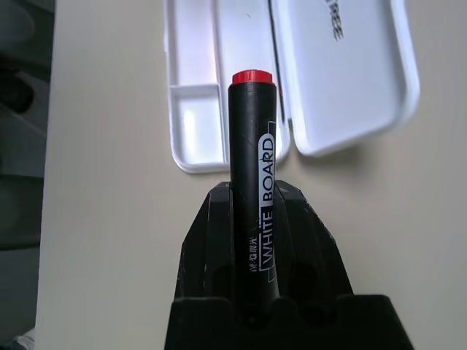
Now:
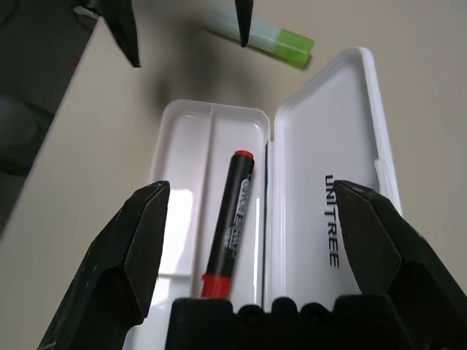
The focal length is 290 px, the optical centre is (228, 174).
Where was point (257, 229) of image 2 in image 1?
[268, 45]
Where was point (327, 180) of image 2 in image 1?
out of view
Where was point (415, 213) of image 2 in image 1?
[408, 13]
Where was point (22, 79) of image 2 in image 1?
out of view
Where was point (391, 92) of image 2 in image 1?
out of view
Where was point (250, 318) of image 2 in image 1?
on the gripper
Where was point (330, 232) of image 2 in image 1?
[332, 10]
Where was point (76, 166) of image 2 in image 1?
[94, 19]
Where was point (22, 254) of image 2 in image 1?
[74, 97]
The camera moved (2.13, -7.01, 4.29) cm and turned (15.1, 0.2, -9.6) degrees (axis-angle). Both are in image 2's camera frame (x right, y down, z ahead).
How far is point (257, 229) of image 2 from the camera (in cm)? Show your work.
Match in image 1: (268, 45)
Lens distortion: small
Corrected for the turn = (268, 45) rotated by (-15.1, -0.2, 9.6) degrees = (277, 136)
Disparity in y = 136 − 229 = -93 px
Pixels from centre = 136 − 174 = -38 px
Depth = (focal length × move down − pixels from centre × move ahead) / disparity = (290 × (-7.01) − (-38) × 4.29) / (-93) = (-2032.9 − (-163.02)) / (-93) = -1869.88 / (-93) = 20.1 cm
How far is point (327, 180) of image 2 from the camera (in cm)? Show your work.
Match in image 1: out of view, so can't triangulate
Depth by eye ≈ 16.6 cm
